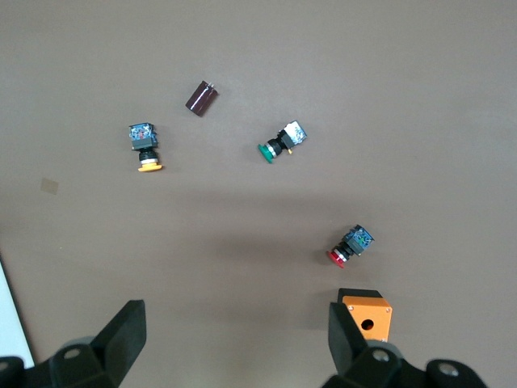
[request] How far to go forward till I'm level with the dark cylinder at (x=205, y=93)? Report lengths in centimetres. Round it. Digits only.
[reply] 37
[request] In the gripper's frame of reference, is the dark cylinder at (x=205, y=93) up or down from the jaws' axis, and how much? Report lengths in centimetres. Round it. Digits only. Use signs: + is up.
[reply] 18
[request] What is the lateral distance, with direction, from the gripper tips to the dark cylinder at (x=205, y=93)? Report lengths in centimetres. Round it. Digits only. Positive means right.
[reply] -7
